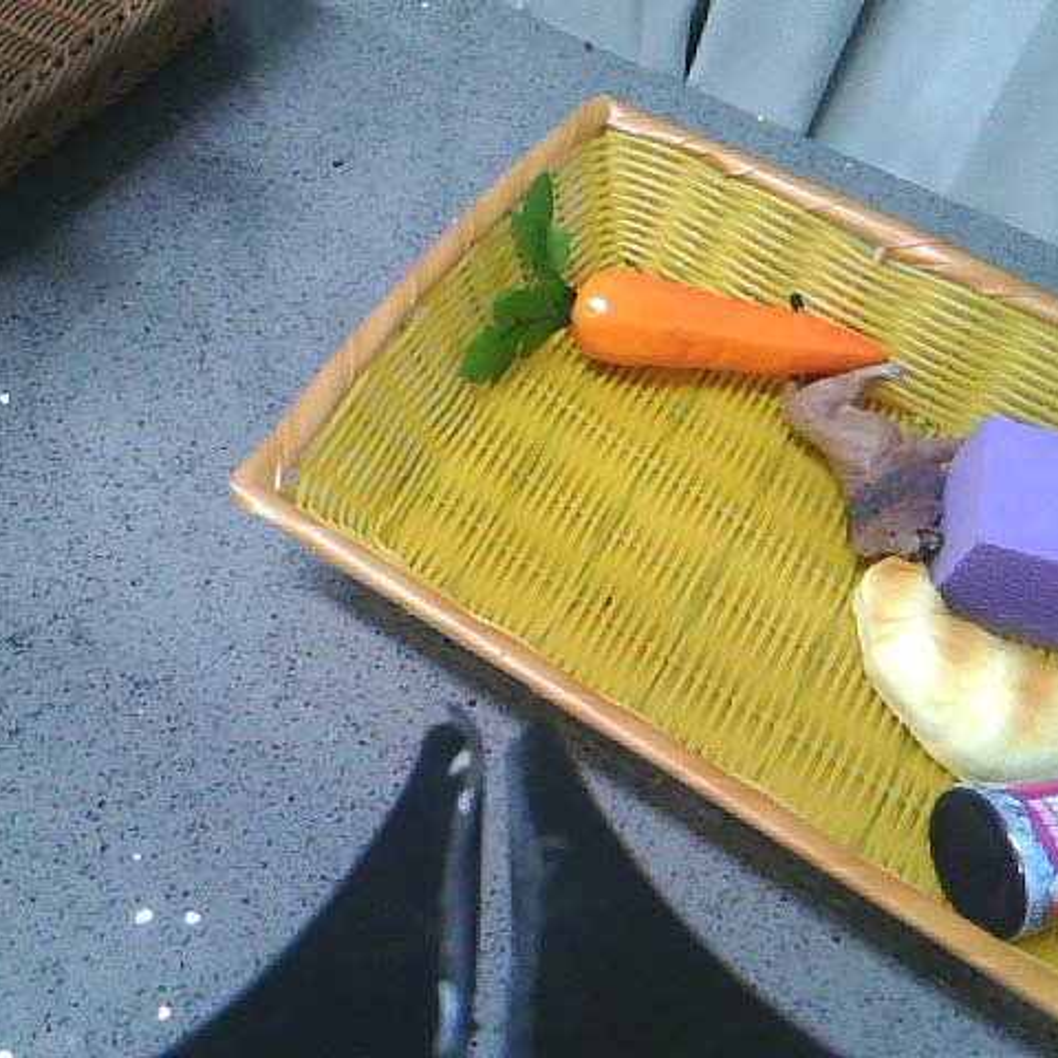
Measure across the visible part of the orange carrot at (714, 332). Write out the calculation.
Physical span ~ 13.8 cm
Edges: (573, 309), (884, 361)
Apparent span = sqrt((884 - 573)**2 + (361 - 309)**2) = 315 px
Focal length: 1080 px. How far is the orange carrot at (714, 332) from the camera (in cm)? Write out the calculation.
Distance = focal length * physical span / apparent span = 1080 * 13.8 / 315 = 47.3 cm
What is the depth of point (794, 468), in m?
0.472
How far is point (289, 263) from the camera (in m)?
0.517
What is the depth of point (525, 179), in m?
0.471
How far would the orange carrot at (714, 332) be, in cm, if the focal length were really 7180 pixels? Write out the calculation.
Distance = focal length * physical span / apparent span = 7180 * 13.8 / 315 = 314.6 cm
